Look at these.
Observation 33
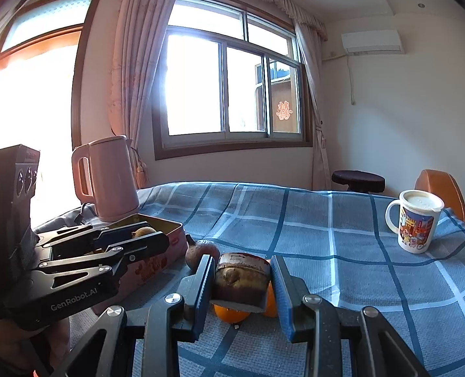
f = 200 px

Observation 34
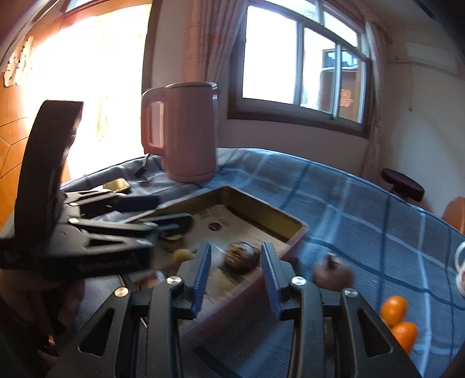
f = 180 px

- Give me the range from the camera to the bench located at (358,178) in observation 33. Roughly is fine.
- 1.70 metres.
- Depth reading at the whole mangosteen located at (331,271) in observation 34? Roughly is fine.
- 0.14 metres.
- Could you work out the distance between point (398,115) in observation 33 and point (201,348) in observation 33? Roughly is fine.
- 2.56 metres.
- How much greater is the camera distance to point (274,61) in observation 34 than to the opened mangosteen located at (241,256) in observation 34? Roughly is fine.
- 0.86 metres.
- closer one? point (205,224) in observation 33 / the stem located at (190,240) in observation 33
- The stem located at (190,240) in observation 33.
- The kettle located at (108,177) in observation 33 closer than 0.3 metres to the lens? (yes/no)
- No.
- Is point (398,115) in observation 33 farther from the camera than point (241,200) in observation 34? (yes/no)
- Yes.
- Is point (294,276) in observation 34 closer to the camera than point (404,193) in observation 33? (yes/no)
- Yes.
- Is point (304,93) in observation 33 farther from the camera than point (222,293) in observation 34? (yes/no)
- Yes.
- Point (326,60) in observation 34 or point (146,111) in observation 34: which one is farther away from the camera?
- Point (326,60) in observation 34.
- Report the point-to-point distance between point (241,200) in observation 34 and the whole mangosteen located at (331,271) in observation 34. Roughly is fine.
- 0.17 metres.
